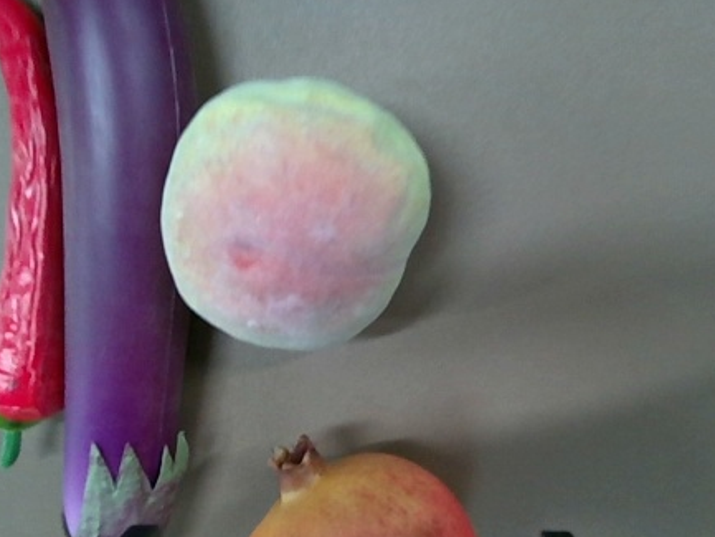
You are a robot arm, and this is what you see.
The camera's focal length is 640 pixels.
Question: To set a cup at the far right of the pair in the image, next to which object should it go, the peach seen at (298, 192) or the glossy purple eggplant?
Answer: the peach

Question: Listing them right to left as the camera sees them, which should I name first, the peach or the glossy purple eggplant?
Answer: the peach

